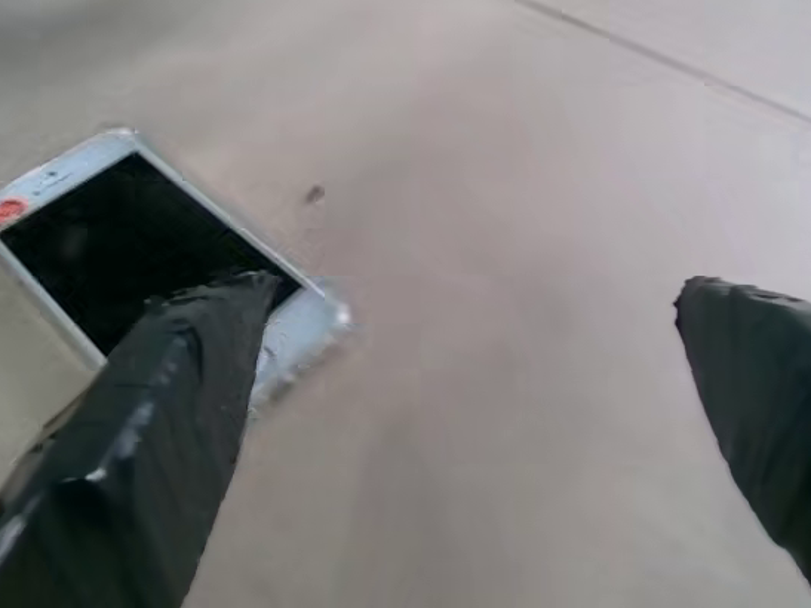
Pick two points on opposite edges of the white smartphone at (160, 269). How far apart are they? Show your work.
Physical span ≈ 6.2 cm
Edges: (87, 360), (214, 203)
Span in pixels = √((214 − 87)² + (360 − 203)²) = 202 px
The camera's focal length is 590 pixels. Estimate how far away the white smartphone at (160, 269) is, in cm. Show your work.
Distance from the camera = focal length × physical span / span in pixels = 590 × 6.2 / 202 = 18.1 cm
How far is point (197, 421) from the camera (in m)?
0.071
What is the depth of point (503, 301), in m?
0.169
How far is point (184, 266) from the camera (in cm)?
18.1
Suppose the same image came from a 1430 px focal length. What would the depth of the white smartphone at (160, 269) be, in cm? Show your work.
Distance from the camera = focal length × physical span / span in pixels = 1430 × 6.2 / 202 = 43.9 cm
